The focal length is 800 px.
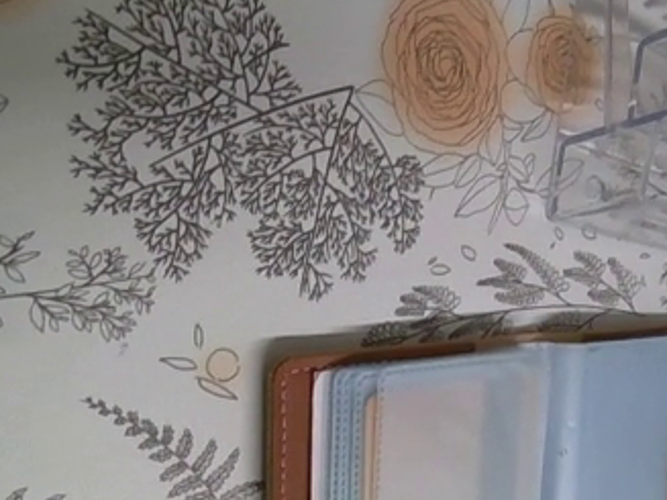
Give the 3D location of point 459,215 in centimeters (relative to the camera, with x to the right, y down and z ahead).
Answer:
(3.3, -0.9, 20.4)

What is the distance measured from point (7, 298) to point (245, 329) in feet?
0.154

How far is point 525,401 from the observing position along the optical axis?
205 mm

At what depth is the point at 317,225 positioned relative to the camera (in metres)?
0.181

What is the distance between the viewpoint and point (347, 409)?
0.577 ft

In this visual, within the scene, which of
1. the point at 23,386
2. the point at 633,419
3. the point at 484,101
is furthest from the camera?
the point at 633,419

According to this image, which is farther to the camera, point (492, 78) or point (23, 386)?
point (492, 78)

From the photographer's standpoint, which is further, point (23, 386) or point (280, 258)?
point (280, 258)

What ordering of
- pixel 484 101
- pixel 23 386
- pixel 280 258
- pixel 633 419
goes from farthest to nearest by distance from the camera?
pixel 633 419 > pixel 484 101 > pixel 280 258 > pixel 23 386

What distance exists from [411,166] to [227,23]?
5.4 centimetres

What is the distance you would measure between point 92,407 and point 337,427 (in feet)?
0.168

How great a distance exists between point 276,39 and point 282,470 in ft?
0.300

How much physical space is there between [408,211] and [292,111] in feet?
0.125

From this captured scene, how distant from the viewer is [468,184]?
20.4 cm

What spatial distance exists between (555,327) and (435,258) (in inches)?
2.01

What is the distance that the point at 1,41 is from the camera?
0.481ft

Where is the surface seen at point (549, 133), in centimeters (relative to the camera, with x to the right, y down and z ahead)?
(6.0, -3.2, 21.9)

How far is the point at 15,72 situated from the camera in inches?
5.82

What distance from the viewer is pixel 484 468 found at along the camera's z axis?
0.197 meters

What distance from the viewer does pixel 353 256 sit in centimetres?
18.7

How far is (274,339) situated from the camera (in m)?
0.177

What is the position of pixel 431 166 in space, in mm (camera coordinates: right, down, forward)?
(24, -20, 198)

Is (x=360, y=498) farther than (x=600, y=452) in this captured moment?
No
